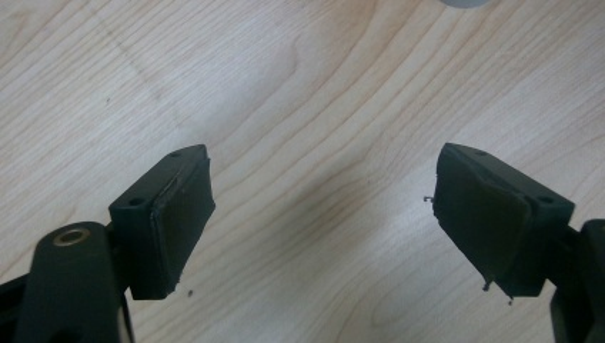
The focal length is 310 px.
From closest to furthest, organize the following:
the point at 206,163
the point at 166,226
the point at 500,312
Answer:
the point at 166,226
the point at 206,163
the point at 500,312

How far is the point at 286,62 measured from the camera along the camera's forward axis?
15.1 centimetres

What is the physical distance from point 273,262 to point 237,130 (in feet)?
0.213

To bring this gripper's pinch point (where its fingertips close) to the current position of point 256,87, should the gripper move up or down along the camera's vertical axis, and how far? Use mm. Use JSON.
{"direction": "up", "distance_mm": 36}

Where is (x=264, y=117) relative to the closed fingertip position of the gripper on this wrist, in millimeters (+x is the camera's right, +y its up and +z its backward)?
(-23, 21, -42)

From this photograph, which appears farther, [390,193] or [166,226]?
[390,193]

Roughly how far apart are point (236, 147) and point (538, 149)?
0.146m

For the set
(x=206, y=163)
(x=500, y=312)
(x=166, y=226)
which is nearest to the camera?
(x=166, y=226)

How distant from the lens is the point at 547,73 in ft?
0.494

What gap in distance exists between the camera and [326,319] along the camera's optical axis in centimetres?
14.5

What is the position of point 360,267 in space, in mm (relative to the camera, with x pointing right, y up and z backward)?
(27, -45, -146)

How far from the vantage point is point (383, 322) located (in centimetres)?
14.4

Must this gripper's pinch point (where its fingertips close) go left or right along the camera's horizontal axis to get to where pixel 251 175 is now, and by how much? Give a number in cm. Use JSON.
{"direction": "left", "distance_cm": 2.9}

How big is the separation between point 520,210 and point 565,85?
0.125 metres

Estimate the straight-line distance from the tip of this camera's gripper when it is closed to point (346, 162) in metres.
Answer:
0.044

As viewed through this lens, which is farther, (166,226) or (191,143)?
(191,143)

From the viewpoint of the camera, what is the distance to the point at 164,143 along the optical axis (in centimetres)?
14.9

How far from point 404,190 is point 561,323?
85mm

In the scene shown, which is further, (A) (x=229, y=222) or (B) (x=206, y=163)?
(A) (x=229, y=222)

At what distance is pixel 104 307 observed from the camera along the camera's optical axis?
2.00 inches

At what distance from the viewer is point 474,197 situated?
85 mm

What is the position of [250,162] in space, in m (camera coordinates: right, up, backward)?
(-0.025, 0.005, -0.149)

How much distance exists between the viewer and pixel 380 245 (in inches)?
5.76

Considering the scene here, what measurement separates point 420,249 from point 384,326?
4.0cm

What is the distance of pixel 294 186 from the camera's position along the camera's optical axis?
0.148 metres

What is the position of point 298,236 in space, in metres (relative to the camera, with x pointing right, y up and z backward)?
(-0.002, -0.031, -0.147)

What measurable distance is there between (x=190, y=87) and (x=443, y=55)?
125 mm
